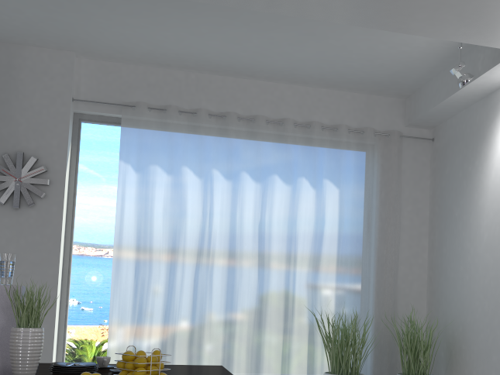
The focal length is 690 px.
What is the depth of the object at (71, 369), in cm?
365.8
